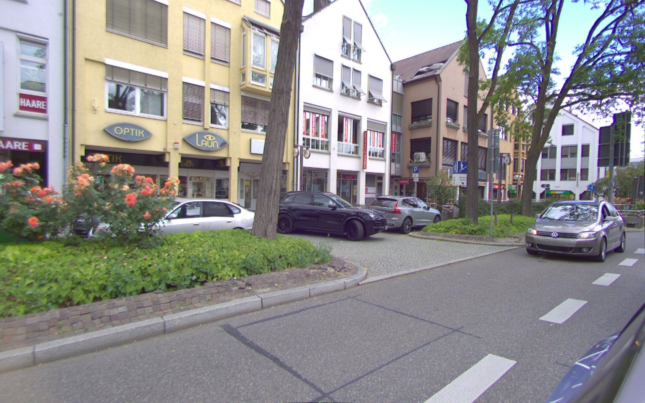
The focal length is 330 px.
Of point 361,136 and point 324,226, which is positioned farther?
point 361,136

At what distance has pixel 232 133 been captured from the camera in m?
18.3

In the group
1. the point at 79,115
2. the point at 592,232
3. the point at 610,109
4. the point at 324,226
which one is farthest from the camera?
the point at 610,109

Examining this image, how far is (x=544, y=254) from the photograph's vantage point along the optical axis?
9.36 m

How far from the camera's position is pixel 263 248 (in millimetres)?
6060

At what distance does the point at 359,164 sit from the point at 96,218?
21.6 metres

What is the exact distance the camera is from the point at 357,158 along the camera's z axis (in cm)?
2519

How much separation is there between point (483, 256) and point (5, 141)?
1699 cm

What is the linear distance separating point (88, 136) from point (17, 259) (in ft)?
39.1

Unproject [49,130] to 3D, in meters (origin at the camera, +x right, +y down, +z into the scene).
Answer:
(-10.73, -2.57, 13.31)

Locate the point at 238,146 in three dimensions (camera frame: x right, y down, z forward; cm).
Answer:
(-447, -277, 1863)

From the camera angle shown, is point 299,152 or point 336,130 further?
point 336,130

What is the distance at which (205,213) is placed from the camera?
9237 mm

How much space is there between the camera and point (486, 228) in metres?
12.6

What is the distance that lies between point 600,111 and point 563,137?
1458 inches

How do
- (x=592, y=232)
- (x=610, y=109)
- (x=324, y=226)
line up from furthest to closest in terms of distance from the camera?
(x=610, y=109) > (x=324, y=226) > (x=592, y=232)

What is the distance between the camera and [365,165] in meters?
25.3

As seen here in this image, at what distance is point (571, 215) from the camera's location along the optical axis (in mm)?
10431

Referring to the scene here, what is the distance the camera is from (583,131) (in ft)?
160

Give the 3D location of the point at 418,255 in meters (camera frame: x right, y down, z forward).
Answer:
(2.67, 1.48, 8.87)

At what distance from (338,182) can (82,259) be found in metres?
24.2

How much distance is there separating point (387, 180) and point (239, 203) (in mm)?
19107

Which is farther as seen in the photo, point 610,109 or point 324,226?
point 610,109
